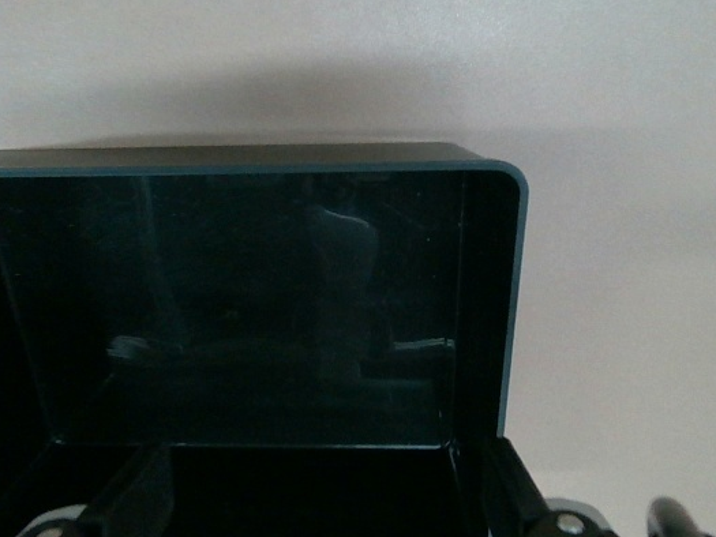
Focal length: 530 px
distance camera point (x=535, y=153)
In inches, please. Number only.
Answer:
12
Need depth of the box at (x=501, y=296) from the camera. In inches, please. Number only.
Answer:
10
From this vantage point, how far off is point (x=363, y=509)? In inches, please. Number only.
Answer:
13
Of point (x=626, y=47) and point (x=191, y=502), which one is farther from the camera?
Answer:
point (x=191, y=502)
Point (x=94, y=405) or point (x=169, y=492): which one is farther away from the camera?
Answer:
point (x=94, y=405)
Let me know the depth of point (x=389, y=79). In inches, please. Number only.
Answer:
12
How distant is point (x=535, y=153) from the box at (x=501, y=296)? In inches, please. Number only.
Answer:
4
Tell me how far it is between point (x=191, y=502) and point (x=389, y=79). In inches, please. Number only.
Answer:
11
